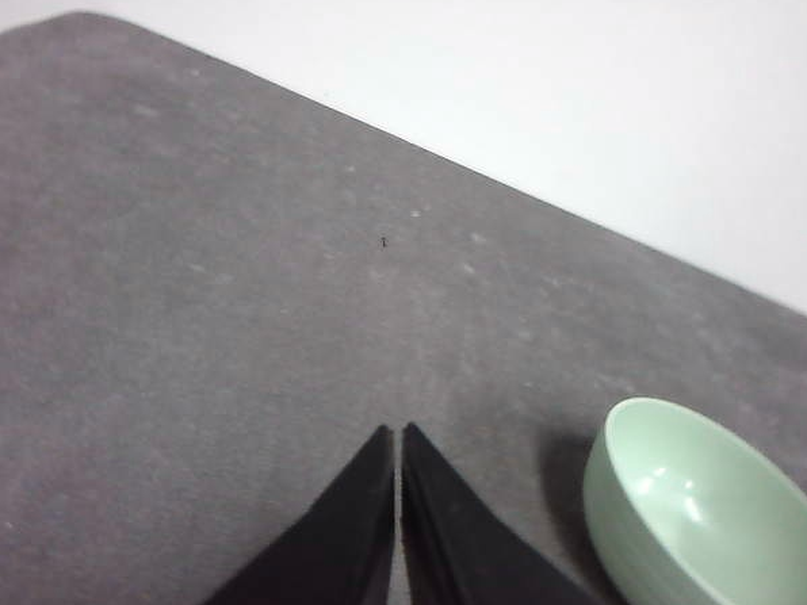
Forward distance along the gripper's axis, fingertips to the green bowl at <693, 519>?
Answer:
0.168 metres forward.
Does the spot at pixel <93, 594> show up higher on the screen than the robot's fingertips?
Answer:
No.
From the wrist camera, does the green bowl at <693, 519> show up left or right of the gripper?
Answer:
Easy: right.
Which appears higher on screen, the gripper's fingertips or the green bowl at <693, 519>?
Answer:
The gripper's fingertips are higher in the shot.
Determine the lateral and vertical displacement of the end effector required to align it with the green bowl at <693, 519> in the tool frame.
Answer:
It's 0.159 metres right and 0.161 metres down.
